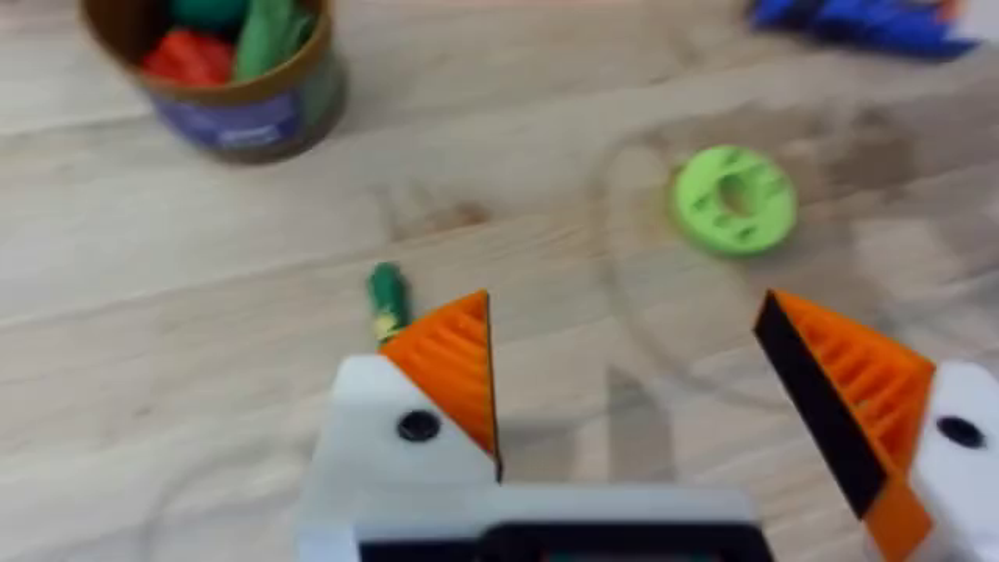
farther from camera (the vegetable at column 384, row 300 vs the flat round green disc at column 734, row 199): flat round green disc
